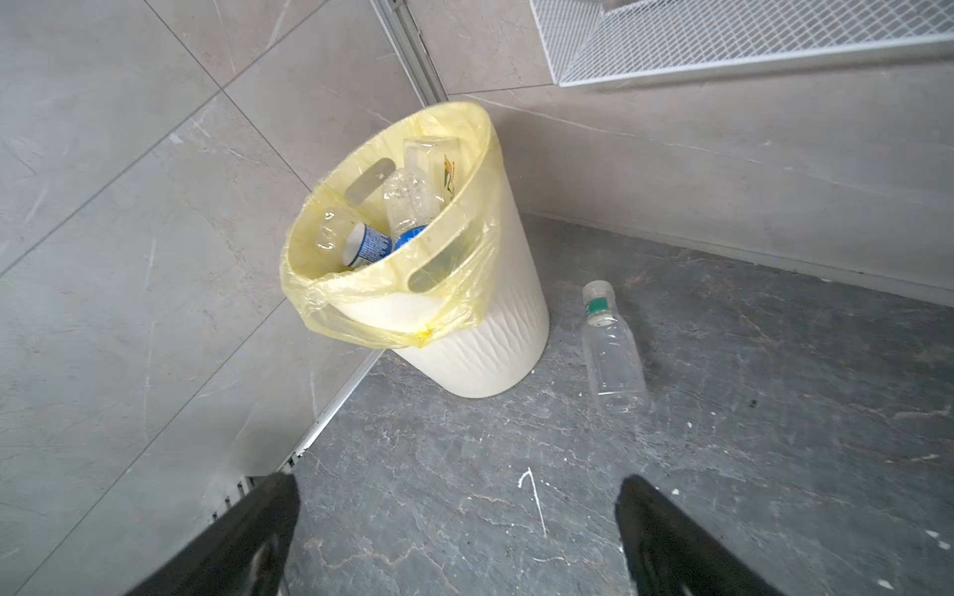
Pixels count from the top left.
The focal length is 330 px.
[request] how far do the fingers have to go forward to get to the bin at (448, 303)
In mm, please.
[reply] Approximately 222 mm.
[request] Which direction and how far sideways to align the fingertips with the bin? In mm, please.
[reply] Close to 4 mm left.
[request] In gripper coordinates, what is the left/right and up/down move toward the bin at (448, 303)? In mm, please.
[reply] You'd move 4 mm left and 60 mm down.
